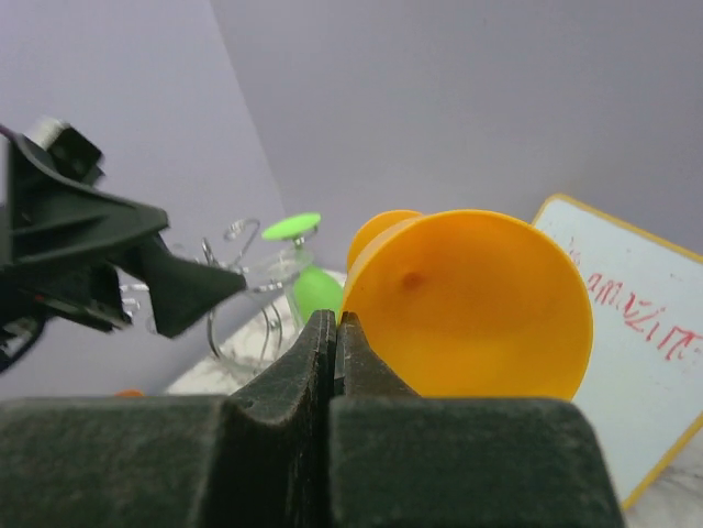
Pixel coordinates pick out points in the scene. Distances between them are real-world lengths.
Distance between point (122,259) and point (388,35) please Answer: The estimated distance from point (388,35) to point (122,259) is 56.7 cm.
Distance from camera: which is greater, point (560,97) or point (122,259)? Answer: Out of point (560,97) and point (122,259), the one further from the camera is point (560,97).
I want to know how far point (400,72) is from the camera. Answer: Point (400,72) lies at roughly 71.4 cm from the camera.
How far away does point (114,367) sit from the point where this was shot? Answer: In camera coordinates, point (114,367) has a depth of 81.3 cm.
Between point (388,35) and point (444,441), what's closest to the camera? Answer: Of the two, point (388,35) and point (444,441), the one nearest the camera is point (444,441).
the depth at point (390,295)? Answer: Looking through the camera, point (390,295) is about 19.5 cm away.
